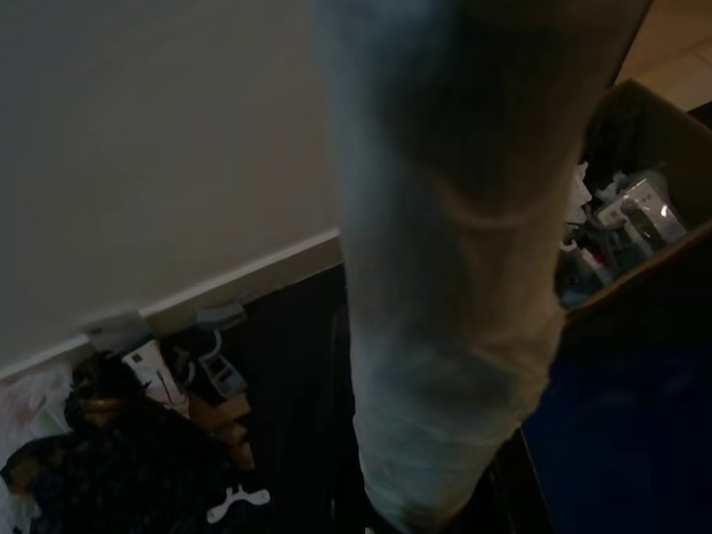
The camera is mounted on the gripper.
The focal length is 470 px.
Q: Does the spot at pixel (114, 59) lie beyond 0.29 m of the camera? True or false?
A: true
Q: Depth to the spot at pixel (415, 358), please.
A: ~0.091 m
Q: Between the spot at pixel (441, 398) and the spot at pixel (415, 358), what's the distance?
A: ~0.009 m
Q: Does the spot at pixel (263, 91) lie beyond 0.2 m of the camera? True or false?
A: true
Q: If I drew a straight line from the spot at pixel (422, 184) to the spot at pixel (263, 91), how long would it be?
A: ~0.433 m
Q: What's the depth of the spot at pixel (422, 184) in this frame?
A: ~0.091 m
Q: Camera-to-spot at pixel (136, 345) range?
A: ~0.698 m
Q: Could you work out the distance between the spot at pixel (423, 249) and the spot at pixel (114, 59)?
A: ~0.409 m
